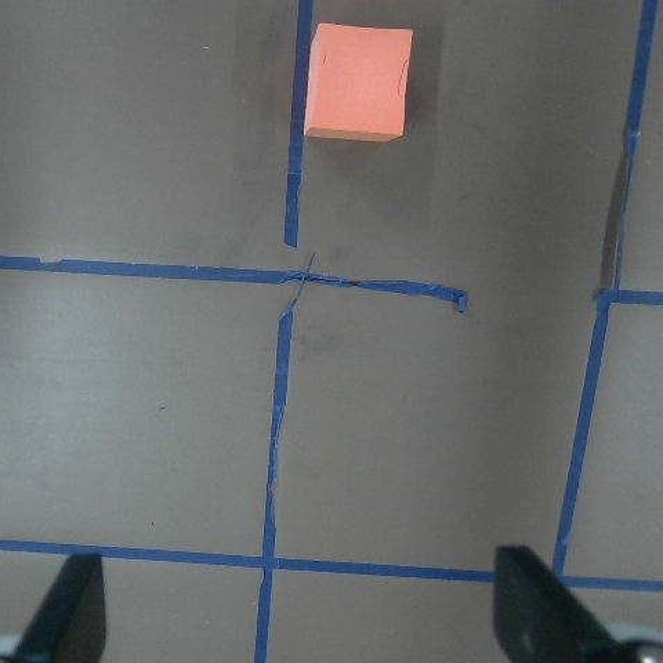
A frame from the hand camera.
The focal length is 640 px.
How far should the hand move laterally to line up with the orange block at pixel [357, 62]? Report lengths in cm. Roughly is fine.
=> Probably 5 cm right.
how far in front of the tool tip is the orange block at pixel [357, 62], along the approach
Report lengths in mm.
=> 260 mm ahead.
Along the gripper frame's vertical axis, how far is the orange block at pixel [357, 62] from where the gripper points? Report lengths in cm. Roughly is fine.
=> The gripper should go 20 cm up.
